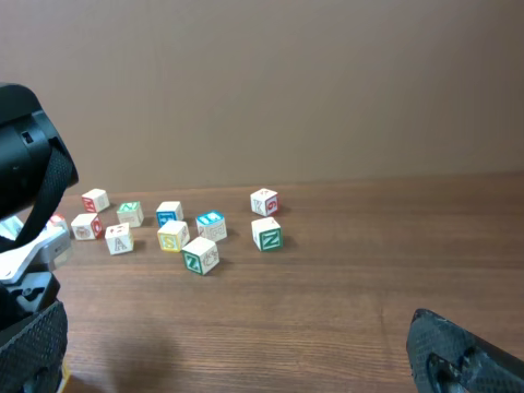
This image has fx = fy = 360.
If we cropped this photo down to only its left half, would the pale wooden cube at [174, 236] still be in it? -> yes
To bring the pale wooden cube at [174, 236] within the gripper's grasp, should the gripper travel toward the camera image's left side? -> yes
